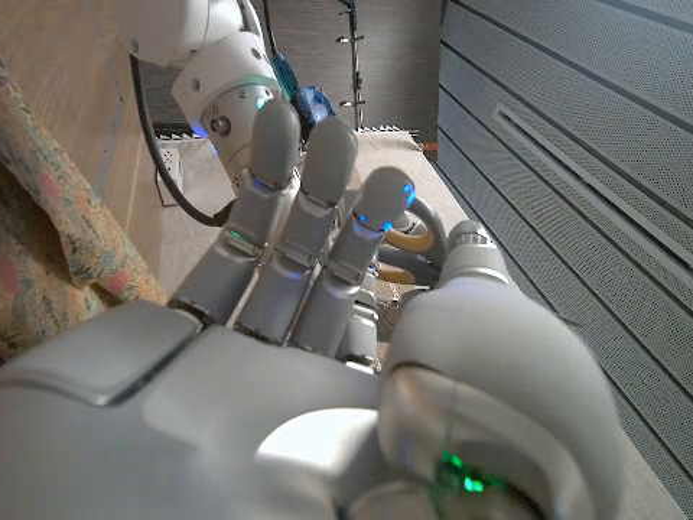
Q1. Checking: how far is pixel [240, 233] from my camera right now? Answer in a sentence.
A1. Its depth is about 9.8cm.

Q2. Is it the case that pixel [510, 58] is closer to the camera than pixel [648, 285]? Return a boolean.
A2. false

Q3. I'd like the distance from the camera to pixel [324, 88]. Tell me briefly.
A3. Depth: 198.4cm.

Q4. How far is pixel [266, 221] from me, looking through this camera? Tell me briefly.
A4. Looks like 9.8cm.

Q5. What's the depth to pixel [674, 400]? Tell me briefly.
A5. 110.7cm or so.

